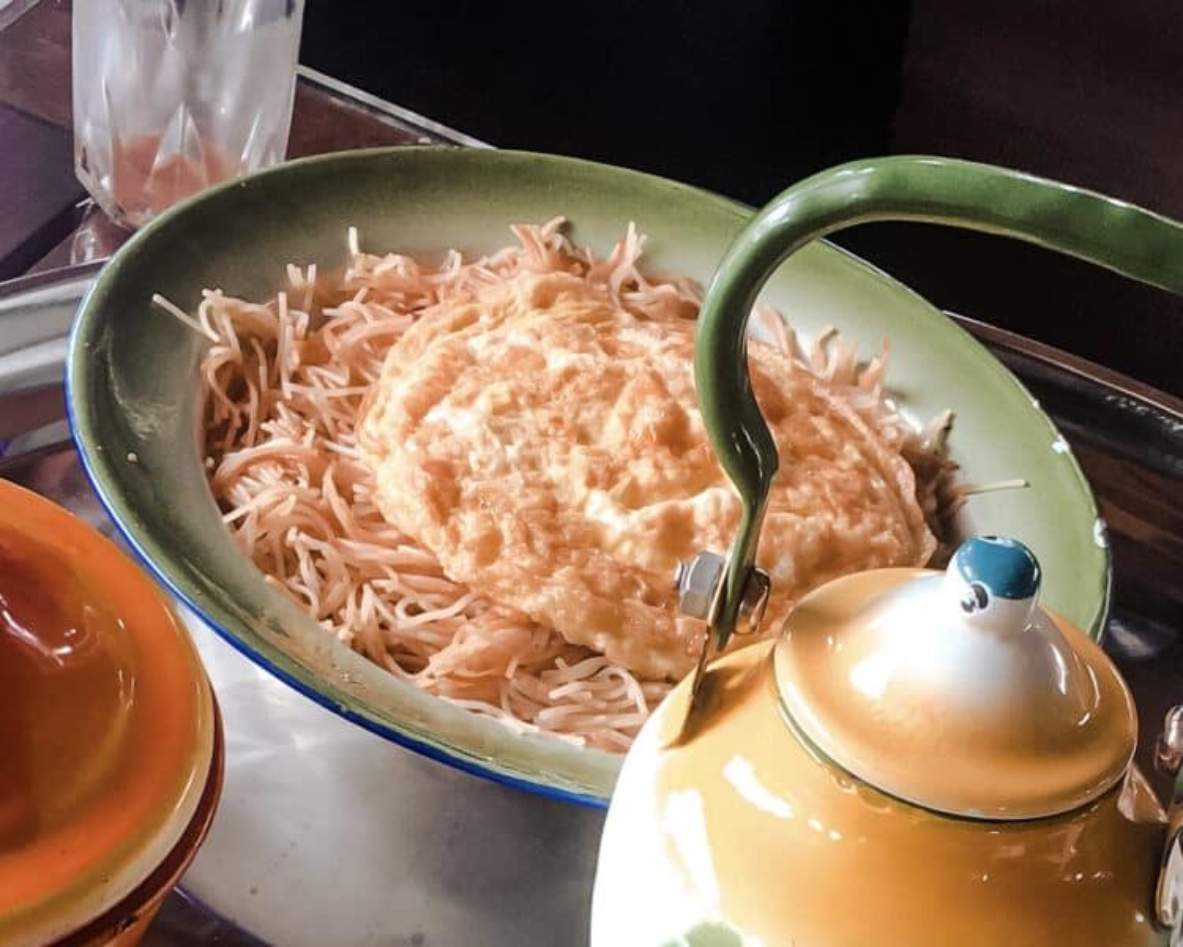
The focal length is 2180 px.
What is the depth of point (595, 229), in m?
0.615
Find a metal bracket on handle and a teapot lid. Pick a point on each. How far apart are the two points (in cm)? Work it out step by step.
Metal bracket on handle: pixel (709, 600), depth ≈ 36.7 cm
Teapot lid: pixel (958, 688), depth ≈ 34.4 cm
Gap in the image plane ≈ 4.0 cm
Depth gap = 36.7 - 34.4 = 2.3 cm
Distance = sqrt(gap in the image plane^2 + depth gap^2) = sqrt(4.0^2 + 2.3^2) = 4.6 cm
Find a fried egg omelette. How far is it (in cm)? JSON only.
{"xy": [614, 466], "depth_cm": 53.1}
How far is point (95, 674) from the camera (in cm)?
36.6
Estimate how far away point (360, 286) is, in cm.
58.0
